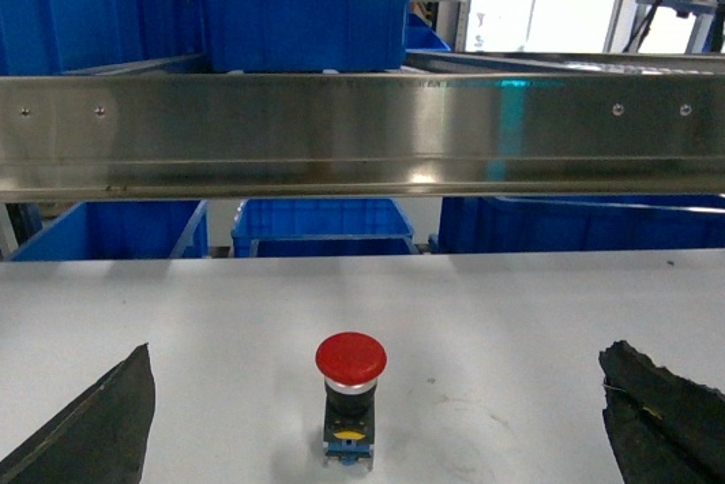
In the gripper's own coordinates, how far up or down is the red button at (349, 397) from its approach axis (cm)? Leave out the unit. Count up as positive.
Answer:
-14.2
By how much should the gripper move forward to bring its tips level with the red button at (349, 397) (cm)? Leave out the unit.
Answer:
13.8
